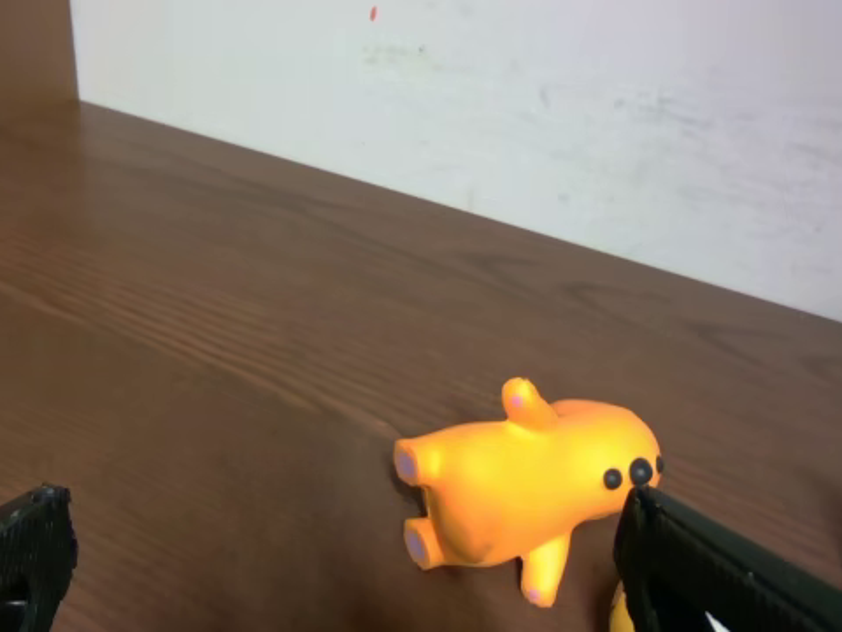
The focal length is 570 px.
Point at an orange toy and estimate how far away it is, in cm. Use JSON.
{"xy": [527, 474], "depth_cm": 24.5}
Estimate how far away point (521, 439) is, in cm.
25.0
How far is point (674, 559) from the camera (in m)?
0.079
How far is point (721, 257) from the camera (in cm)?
55.2
